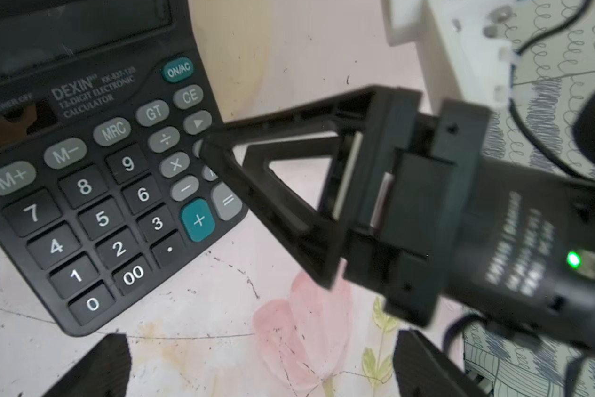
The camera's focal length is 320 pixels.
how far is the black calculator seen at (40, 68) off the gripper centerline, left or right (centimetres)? left 9.4 cm
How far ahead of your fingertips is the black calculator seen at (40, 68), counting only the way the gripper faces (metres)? 0.076 m
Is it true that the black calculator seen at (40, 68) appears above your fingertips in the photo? yes
